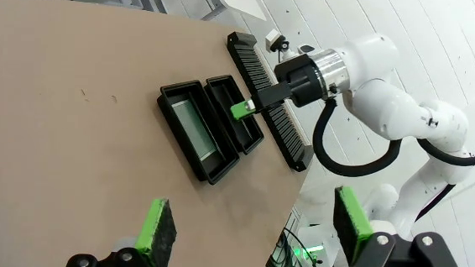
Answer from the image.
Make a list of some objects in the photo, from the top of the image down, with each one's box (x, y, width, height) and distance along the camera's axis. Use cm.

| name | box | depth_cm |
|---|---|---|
| black slotted rack | [227, 32, 86, 139] | 95.9 |
| black plastic tray | [205, 76, 59, 78] | 75.5 |
| black plastic tray | [157, 81, 82, 103] | 56.5 |

